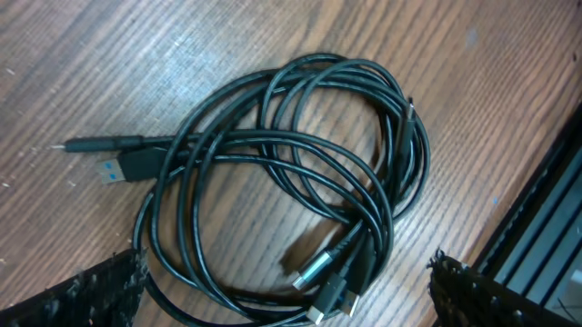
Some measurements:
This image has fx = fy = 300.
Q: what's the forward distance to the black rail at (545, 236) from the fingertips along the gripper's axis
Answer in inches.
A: About 3.7 in.
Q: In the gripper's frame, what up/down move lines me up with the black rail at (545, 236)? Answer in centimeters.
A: It's 6.7 cm down in the gripper's frame.
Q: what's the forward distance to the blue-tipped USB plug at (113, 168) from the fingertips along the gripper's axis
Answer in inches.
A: About 2.7 in.
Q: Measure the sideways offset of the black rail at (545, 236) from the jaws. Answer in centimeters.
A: 18.2 cm to the right, roughly.
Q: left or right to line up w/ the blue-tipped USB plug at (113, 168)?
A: Pretty sure it's left.
